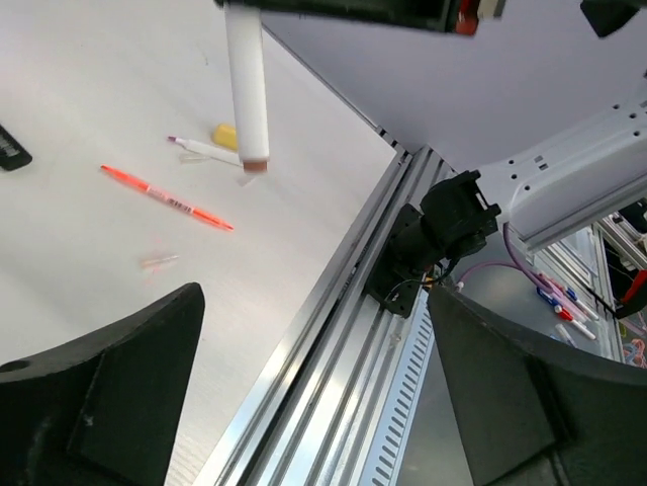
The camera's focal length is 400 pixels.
Input: Must the end effector translate rightward to align with the orange-red pen at (124, 177)?
A) No
B) Yes
Output: A) No
Input: how far ahead of the gripper tips is the yellow cap at (223, 136) along its axis
A) 49 centimetres
B) 74 centimetres
C) 32 centimetres
D) 21 centimetres
Output: C) 32 centimetres
Input: sideways offset the yellow cap at (223, 136) vs gripper
A) 12 centimetres right
B) 12 centimetres left
Output: B) 12 centimetres left
Input: Suppose you drive the end effector forward by 40 centimetres. Would you still come up short of the orange-red pen at (124, 177)?
A) No
B) Yes
Output: A) No
